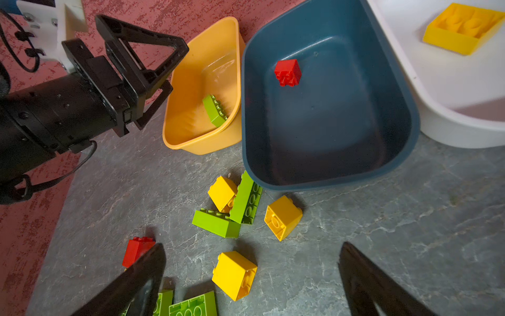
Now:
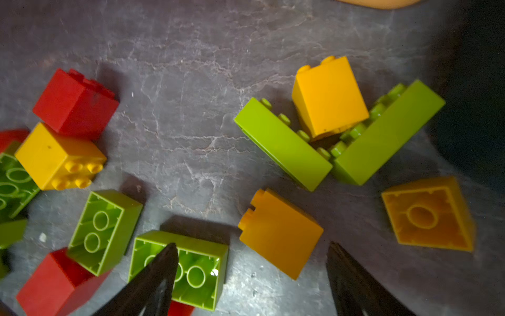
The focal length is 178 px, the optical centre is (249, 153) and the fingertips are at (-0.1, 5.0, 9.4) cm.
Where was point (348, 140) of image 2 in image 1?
[231, 206]
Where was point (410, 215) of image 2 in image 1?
[273, 224]
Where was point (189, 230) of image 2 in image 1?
[196, 293]
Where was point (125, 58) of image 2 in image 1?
[154, 218]
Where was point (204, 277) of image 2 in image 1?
[201, 312]
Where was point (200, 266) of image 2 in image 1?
[199, 306]
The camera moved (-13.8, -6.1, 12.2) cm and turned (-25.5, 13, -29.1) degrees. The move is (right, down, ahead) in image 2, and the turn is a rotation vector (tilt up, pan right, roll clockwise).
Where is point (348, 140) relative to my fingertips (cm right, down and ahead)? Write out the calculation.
In image 1: (231, 206)
Lens distortion: small
Corrected for the turn = (231, 206) rotated by (25.5, -13, 29.1) degrees = (186, 102)
Parallax in x = 186 - 348 = -162 px
Pixels from centre = 186 - 249 = -63 px
Depth = (focal length * move right - pixels from centre * move ahead) / parallax = (178 * (-13.8) - (-63) * 12.2) / (-162) = (-2456.4 - (-768.6)) / (-162) = -1687.8 / (-162) = 10.4 cm
Right of the camera = (x - centre x) * depth / focal length = (348 - 249) * 10.4 / 178 = 5.8 cm
Down from the camera = (y - centre y) * depth / focal length = (140 - 153) * 10.4 / 178 = -0.8 cm
From the fingertips = (right, down, depth) - fingertips = (5.8, -0.8, 10.4) - (-0.1, 5.0, 9.4) = (5.9, -5.8, 1.0) cm
Between the fingers? no
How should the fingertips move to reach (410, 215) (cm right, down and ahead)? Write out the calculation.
In image 1: (273, 224)
Lens distortion: small
Corrected for the turn = (273, 224) rotated by (25.5, -13, 29.1) degrees = (217, 137)
Parallax in x = 217 - 410 = -193 px
Pixels from centre = 217 - 249 = -32 px
Depth = (focal length * move right - pixels from centre * move ahead) / parallax = (178 * (-13.8) - (-32) * 12.2) / (-193) = (-2456.4 - (-390.4)) / (-193) = -2066 / (-193) = 10.7 cm
Right of the camera: about 9.7 cm
Down from the camera: about 3.5 cm
From the fingertips = (right, down, depth) - fingertips = (9.7, 3.5, 10.7) - (-0.1, 5.0, 9.4) = (9.8, -1.5, 1.3) cm
Between the fingers? no
